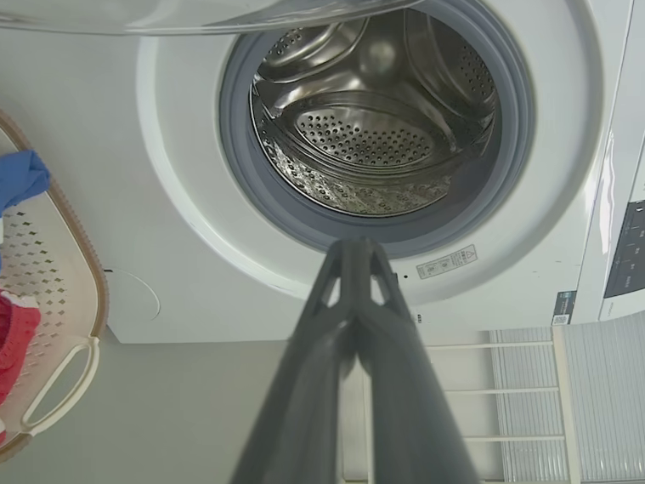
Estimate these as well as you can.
[request] What's the z-distance of the spot at <520, 358> from the camera?
[reply] 173 centimetres
[request] What's the distance between the spot at <495, 196> and the spot at <630, 442>?
[reply] 166 centimetres
[request] Does the spot at <23, 50> lie farther from the camera than the spot at <284, 282>? (yes/no)
[reply] no
